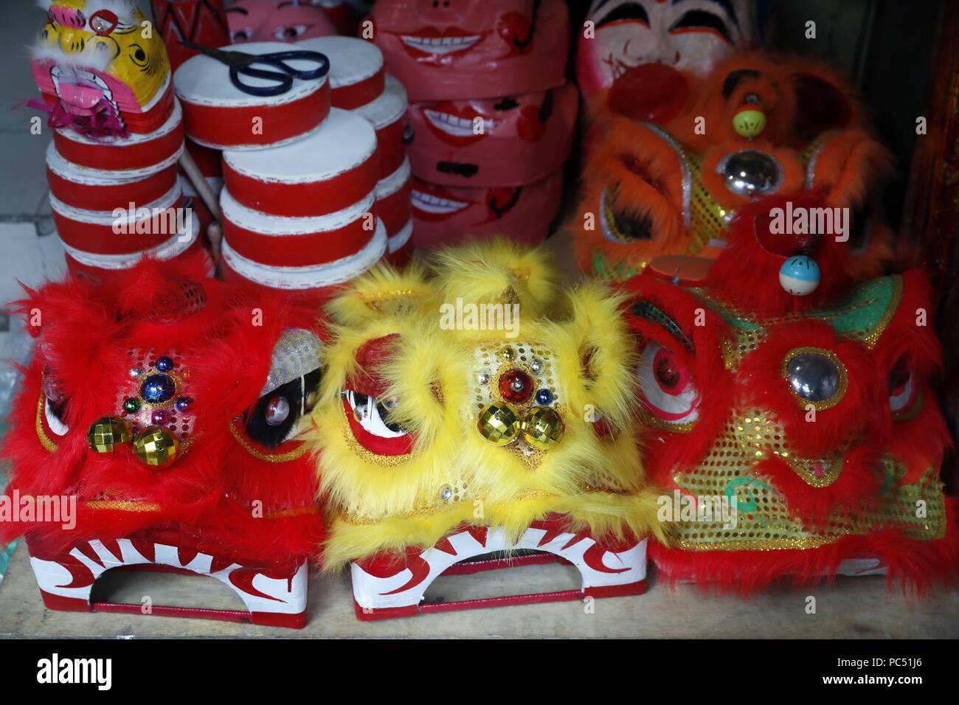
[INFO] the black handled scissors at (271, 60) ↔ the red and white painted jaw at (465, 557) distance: 63 cm.
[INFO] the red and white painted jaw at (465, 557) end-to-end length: 31 cm.
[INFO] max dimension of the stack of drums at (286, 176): 31 cm.
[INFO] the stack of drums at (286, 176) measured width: 20 cm.
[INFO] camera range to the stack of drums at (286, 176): 174 cm.
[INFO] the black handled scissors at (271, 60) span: 17 cm.
